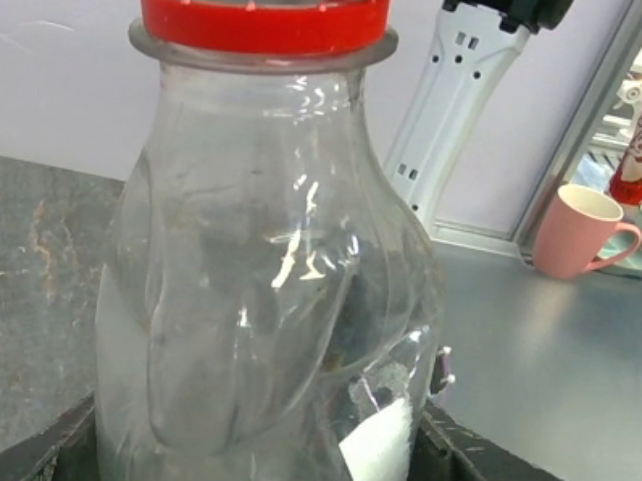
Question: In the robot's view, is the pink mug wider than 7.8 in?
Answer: Nope

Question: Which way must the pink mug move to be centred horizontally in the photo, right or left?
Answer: left

